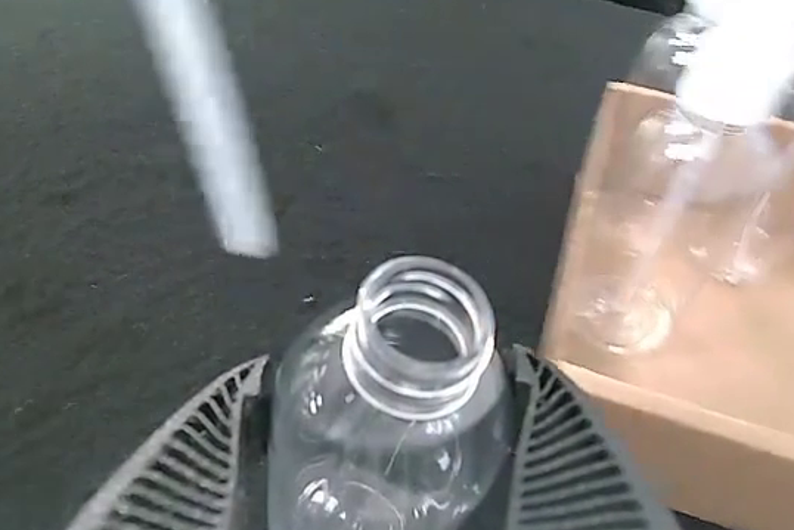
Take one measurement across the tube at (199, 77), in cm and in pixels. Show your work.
Real size ≈ 3.5 cm
Endpoints: (165, 89), (232, 67)
Size in pixels = √((232 − 165)² + (89 − 67)²) = 71 px
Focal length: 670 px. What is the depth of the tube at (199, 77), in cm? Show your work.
Depth = focal length × real size / size in pixels = 670 × 3.5 / 71 = 33.0 cm
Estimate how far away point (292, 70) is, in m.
0.34
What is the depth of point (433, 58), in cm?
34.2
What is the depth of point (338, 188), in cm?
28.7
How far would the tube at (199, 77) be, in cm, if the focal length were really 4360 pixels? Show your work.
Depth = focal length × real size / size in pixels = 4360 × 3.5 / 71 = 214.9 cm
